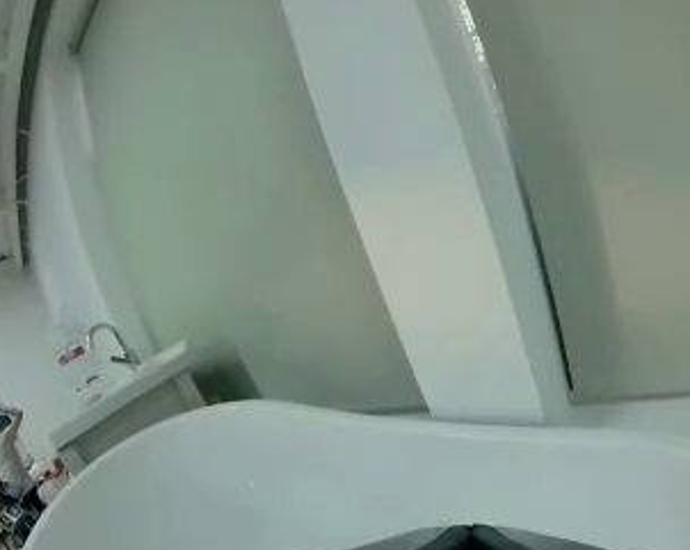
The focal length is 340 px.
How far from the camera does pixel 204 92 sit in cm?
99.9

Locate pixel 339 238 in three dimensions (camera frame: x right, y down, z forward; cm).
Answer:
(-1.4, -8.1, 80.7)

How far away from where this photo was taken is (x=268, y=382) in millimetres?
1186

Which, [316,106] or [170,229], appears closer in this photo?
[316,106]

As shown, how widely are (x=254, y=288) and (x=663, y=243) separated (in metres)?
1.008

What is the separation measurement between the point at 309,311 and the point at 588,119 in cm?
75.6

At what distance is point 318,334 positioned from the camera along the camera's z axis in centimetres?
94.4

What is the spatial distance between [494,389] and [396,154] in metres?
0.377

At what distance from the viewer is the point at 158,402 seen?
3.474 ft

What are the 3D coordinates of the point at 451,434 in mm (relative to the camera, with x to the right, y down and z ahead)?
(158, 254, 492)

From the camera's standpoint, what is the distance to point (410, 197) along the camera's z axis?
1.596 ft

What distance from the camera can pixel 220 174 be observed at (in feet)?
3.382

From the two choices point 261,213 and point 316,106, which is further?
point 261,213

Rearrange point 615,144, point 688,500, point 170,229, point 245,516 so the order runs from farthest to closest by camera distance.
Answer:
point 170,229
point 245,516
point 615,144
point 688,500

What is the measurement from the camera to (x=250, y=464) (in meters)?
0.815

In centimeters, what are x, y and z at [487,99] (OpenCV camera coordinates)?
(18.6, -26.3, 46.1)

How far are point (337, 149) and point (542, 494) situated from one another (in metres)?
0.611

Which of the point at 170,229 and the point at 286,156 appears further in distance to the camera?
the point at 170,229

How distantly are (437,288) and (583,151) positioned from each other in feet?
1.058

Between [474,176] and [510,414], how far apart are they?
0.361m

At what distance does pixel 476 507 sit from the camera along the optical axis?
0.464 metres

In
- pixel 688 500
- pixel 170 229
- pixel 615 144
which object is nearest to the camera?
pixel 688 500

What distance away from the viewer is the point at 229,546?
2.419 feet
